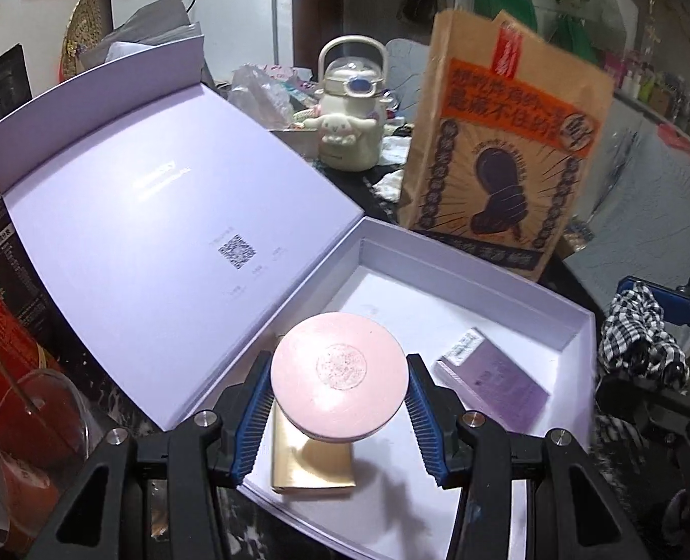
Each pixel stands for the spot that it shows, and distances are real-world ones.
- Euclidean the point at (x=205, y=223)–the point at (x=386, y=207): 23.9 centimetres.
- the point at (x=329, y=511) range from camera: 15.2 centimetres.
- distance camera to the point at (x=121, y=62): 15.2 centimetres.
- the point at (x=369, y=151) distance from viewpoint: 39.7 centimetres.
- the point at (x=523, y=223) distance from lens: 23.8 centimetres.
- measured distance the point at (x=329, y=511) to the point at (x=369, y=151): 40.3 centimetres.
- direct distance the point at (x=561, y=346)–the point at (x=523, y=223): 11.7 centimetres.
